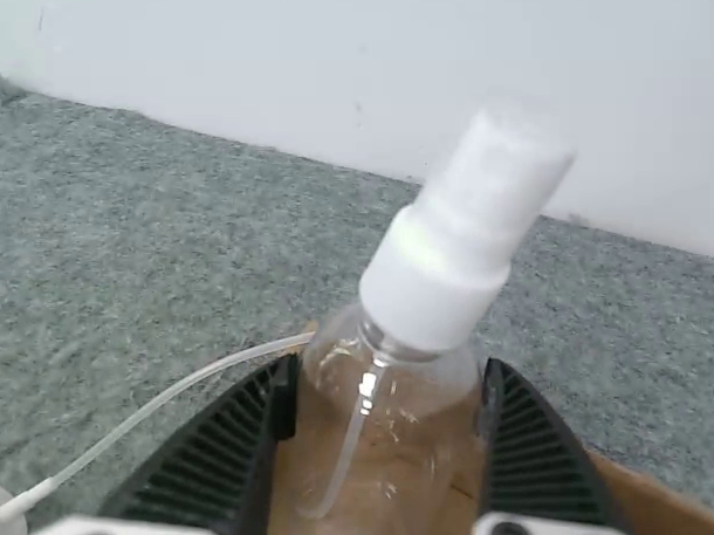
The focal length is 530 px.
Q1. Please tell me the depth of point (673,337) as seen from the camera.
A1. Around 10.3 in

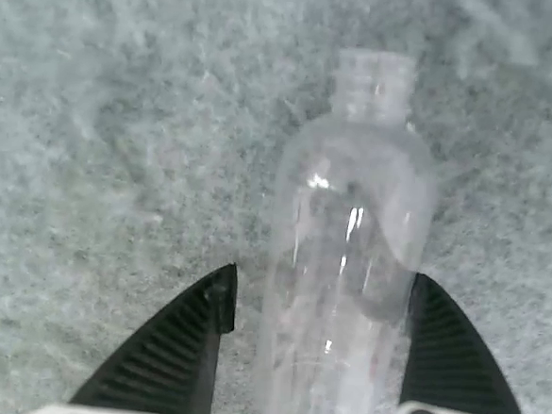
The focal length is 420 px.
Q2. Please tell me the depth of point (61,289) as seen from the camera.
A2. Around 6.3 in

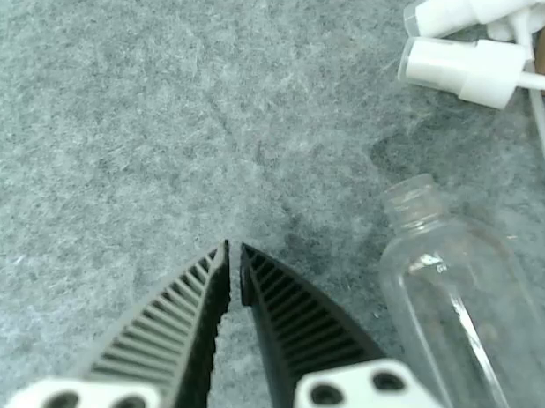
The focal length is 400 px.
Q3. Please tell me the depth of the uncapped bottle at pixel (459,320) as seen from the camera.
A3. Around 5.6 in

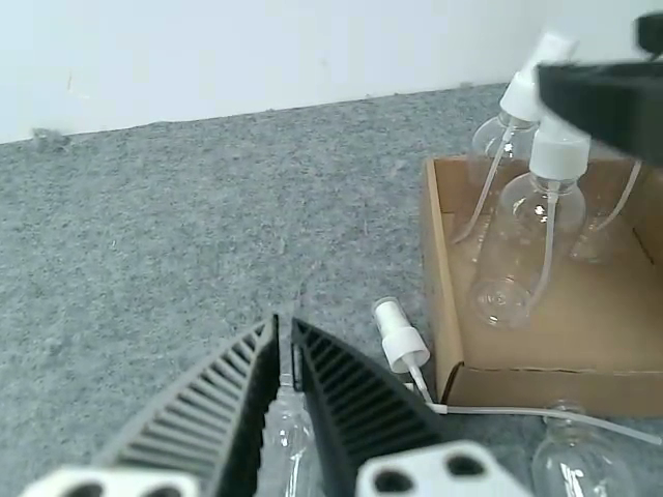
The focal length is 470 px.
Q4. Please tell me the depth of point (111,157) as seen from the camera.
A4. Around 18.7 in

